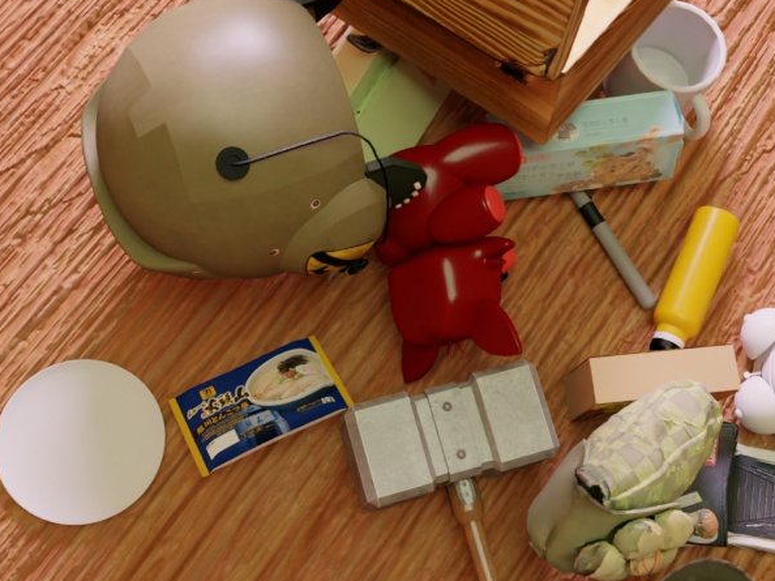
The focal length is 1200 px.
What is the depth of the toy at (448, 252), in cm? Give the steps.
Edge pixels: (419, 145), (417, 380)
Physical span ≈ 19.8 cm
Span in pixels = √((419 - 417)² + (380 - 145)²) = 235 px
Depth = focal length × physical span / span in pixels = 1200 × 19.8 / 235 = 101.1 cm
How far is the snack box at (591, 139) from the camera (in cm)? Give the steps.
Edge pixels: (498, 185), (678, 159)
Physical span ≈ 16.4 cm
Span in pixels = √((678 - 498)² + (185 - 159)²) = 182 px
Depth = focal length × physical span / span in pixels = 1200 × 16.4 / 182 = 108.1 cm
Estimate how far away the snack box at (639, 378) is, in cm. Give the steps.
Edge pixels: (564, 390), (737, 367)
Physical span ≈ 15.0 cm
Span in pixels = √((737 - 564)² + (390 - 367)²) = 175 px
Depth = focal length × physical span / span in pixels = 1200 × 15.0 / 175 = 102.9 cm
